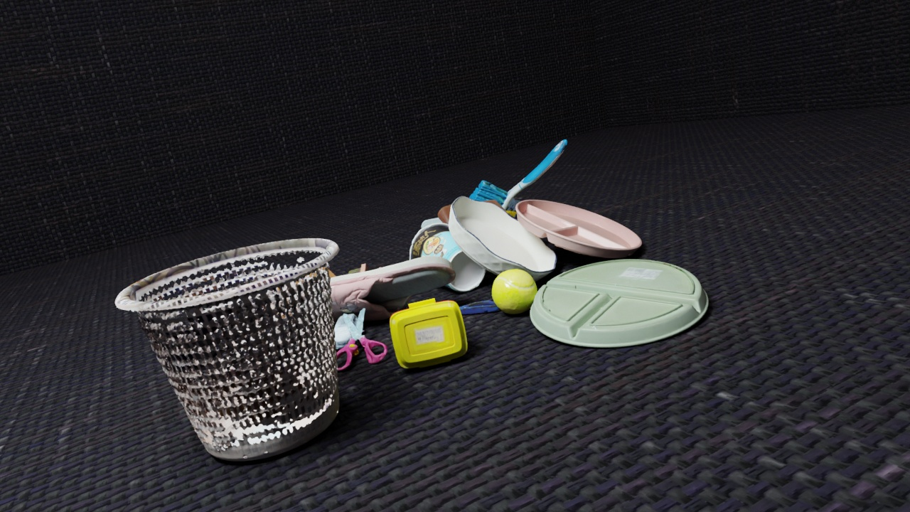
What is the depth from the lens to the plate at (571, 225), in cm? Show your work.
Edges: (516, 207), (641, 246)
Real size parallel to the image plane ≈ 23.4 cm
Apparent size = sqrt((641 - 516)^2 + (246 - 207)^2) = 131 px
Focal length ≈ 650 px
Depth = focal length * real size / apparent size = 650 * 23.4 / 131 = 116.1 cm
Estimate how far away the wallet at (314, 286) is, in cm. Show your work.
Edges: (278, 286), (341, 313)
Real size parallel to the image plane ≈ 12.6 cm
Apparent size = sqrt((341 - 278)^2 + (313 - 286)^2) = 69 px
Depth = focal length * real size / apparent size = 650 * 12.6 / 69 = 118.7 cm
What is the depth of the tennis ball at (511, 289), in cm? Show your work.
Edges: (491, 290), (537, 290)
Real size parallel to the image plane ≈ 6.7 cm
Apparent size = 537 - 491 = 46 px
Depth = focal length * real size / apparent size = 650 * 6.7 / 46 = 94.7 cm
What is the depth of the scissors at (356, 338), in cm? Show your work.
Edges: (363, 308), (375, 363)
Real size parallel to the image plane ≈ 7.9 cm
Apparent size = sqrt((375 - 363)^2 + (363 - 308)^2) = 56 px
Depth = focal length * real size / apparent size = 650 * 7.9 / 56 = 91.7 cm
